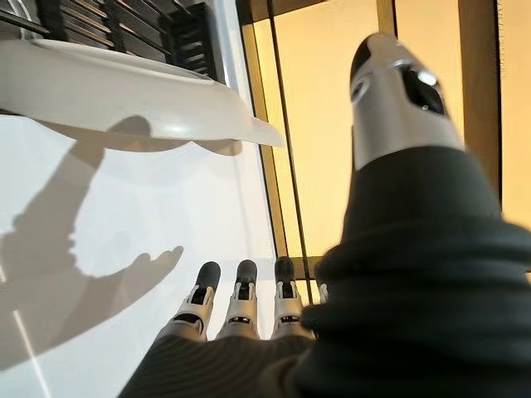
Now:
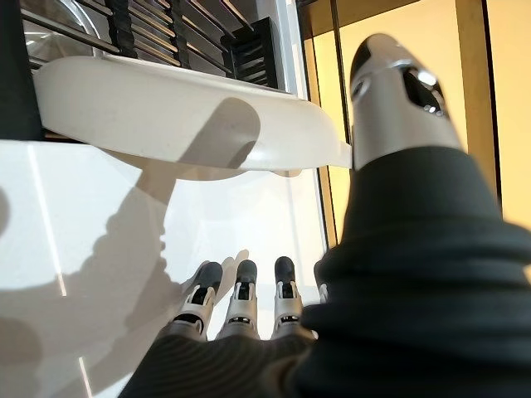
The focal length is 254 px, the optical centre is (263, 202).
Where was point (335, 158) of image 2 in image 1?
[246, 133]
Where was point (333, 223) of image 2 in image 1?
[279, 202]
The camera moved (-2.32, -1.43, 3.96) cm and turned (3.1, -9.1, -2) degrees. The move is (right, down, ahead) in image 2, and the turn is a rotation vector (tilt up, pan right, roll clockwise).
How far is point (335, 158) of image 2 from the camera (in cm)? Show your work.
Same point in image 1: (246, 133)
Lens distortion: small
Without the rotation = (246, 133) rotated by (-3.1, 9.1, 2) degrees = (289, 148)
Parallax in x = 289 - 335 = -46 px
Pixels from centre = 289 - 263 = 26 px
Depth = (focal length * move right - pixels from centre * move ahead) / parallax = (254 * (-2.32) - 26 * 3.96) / (-46) = (-589.28 - 102.96) / (-46) = -692.24 / (-46) = 15.0 cm
